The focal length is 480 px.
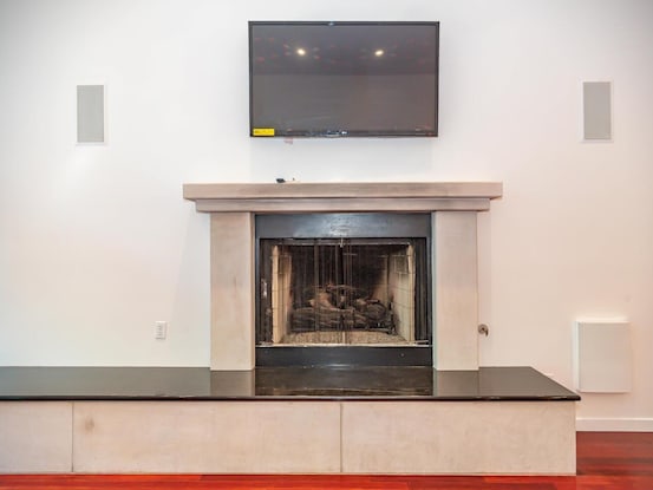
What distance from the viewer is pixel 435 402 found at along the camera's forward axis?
2.36 m

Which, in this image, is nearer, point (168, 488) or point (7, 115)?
point (168, 488)

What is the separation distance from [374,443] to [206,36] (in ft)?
8.36

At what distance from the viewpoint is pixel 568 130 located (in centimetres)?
293

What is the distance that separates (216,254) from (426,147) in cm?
144

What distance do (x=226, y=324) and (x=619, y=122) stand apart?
2.69 meters

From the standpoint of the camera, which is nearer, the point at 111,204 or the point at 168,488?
the point at 168,488

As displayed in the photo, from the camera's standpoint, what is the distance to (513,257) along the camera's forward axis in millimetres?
2951

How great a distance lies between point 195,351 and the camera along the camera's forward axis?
2.99m

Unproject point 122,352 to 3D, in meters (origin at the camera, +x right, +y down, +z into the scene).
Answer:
(-1.27, 0.67, 3.00)

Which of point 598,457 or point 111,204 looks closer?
point 598,457

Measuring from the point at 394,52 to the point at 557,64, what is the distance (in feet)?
3.33

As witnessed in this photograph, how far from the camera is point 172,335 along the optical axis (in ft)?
9.83

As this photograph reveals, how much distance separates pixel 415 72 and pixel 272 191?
1112 mm

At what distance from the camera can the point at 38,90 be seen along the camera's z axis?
300 cm

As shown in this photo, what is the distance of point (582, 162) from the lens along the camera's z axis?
2928 mm

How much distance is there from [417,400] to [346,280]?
917 millimetres

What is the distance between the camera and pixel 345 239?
9.84 feet

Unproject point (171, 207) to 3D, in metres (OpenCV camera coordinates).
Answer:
(-0.96, -0.23, 2.99)

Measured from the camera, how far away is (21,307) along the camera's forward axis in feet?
9.92

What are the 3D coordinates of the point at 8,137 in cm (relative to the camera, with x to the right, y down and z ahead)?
(-198, -67, 301)
